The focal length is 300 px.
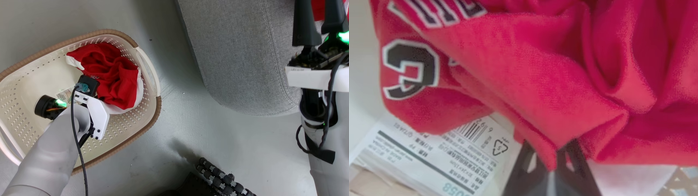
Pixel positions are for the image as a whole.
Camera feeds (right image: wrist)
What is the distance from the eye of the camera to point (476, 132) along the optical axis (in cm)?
16.1

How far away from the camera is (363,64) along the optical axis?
14.5 centimetres

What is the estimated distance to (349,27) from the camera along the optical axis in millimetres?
141

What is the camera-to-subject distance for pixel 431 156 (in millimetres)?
158

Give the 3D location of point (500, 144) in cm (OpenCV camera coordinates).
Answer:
(-1.2, 2.5, 16.5)

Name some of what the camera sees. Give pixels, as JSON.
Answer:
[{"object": "clothing", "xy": [653, 34]}]

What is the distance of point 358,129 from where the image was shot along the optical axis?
14.6 centimetres

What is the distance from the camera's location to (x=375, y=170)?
0.150 m

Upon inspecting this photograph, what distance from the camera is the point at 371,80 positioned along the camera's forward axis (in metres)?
0.147

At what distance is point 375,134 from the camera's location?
149 millimetres

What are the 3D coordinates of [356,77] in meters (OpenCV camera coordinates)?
(-0.077, -0.010, 0.144)
